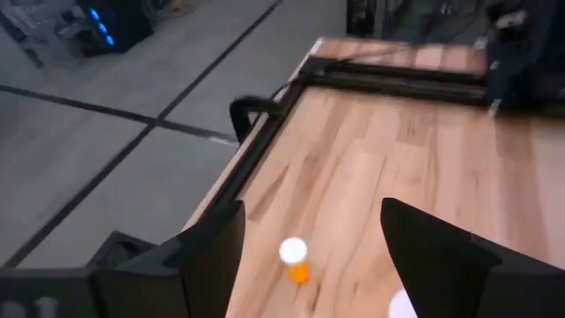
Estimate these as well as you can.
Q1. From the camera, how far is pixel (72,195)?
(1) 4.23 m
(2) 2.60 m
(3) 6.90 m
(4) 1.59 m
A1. (4)

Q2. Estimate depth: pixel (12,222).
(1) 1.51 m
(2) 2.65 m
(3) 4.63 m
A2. (1)

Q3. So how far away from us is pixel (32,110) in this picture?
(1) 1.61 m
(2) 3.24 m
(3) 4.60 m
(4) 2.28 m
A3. (4)

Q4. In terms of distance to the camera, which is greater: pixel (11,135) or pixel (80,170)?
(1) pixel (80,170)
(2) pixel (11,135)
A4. (2)

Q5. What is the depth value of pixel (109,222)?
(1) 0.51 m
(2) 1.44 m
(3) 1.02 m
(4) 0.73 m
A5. (2)

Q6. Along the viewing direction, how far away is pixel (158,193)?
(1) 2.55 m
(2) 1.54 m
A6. (2)

